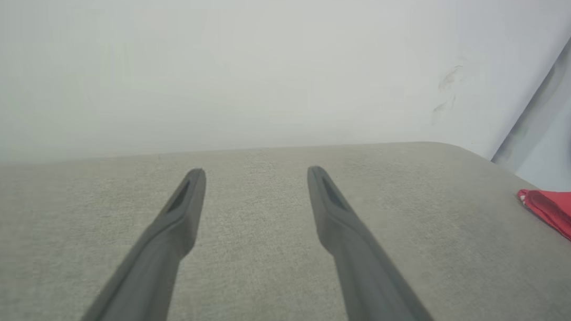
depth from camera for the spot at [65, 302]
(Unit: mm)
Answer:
157
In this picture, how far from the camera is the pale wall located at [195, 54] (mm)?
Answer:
439
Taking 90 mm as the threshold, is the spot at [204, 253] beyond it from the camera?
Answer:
Yes.
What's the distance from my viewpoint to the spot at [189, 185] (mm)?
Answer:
89
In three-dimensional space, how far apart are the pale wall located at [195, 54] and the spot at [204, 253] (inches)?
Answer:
14.1
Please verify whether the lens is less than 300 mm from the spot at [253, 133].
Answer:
No.
